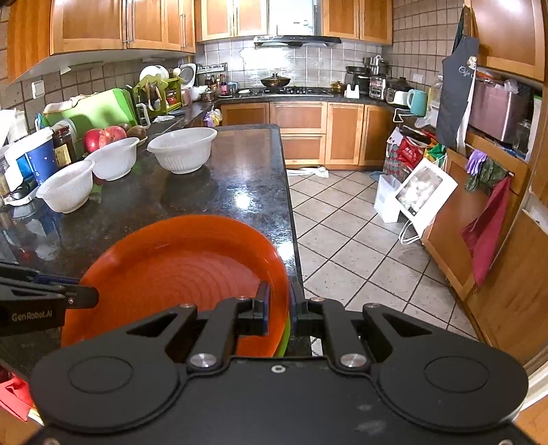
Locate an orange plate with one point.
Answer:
[178, 274]

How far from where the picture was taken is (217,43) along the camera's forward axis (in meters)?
2.414

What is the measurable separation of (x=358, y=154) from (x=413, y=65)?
1.220m

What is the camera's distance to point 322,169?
2.798m

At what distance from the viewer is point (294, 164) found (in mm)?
2826

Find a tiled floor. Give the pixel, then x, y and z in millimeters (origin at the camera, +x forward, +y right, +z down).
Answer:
[359,246], at (1788, 573, 154)

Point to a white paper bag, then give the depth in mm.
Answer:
[421,192], 1341 mm

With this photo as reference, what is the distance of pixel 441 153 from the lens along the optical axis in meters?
1.328

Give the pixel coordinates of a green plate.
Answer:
[284,337]

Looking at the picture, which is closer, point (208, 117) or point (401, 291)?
point (401, 291)

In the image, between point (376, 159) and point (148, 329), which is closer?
point (148, 329)

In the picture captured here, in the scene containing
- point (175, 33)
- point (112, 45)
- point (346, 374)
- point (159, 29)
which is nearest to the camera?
point (346, 374)

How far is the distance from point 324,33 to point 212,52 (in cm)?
134.0

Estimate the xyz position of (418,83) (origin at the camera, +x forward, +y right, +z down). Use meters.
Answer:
(1.913, 1.327, -1.371)

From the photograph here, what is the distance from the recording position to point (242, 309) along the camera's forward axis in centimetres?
9.7

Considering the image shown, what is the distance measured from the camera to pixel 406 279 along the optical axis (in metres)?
1.515

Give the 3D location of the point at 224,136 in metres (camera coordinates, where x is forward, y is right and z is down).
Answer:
(0.619, -0.142, -0.230)

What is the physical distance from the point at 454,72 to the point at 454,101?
16.9 centimetres

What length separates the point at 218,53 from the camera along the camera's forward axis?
2.505 meters

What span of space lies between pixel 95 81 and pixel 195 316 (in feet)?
6.088

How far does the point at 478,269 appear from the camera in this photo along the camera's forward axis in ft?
3.329
